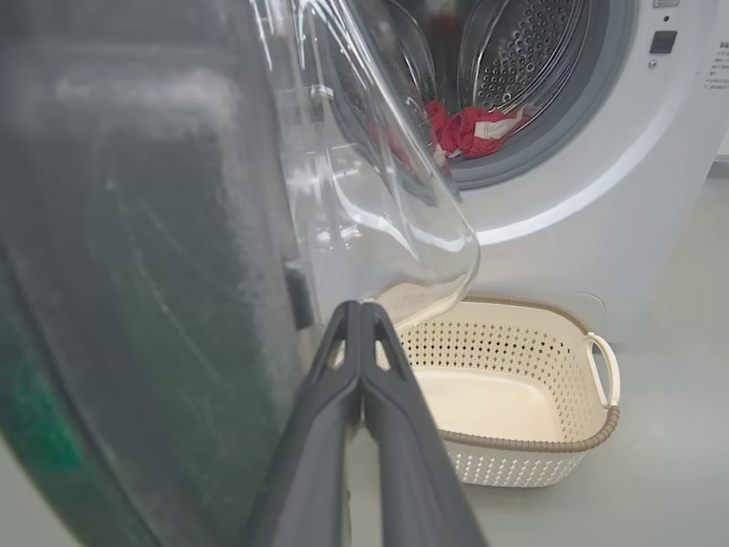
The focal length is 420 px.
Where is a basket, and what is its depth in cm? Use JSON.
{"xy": [525, 413], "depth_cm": 60.0}
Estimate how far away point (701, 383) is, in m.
0.629
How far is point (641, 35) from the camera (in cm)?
40.5
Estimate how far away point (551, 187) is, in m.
0.512
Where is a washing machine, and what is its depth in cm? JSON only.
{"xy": [591, 30], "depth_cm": 42.3}
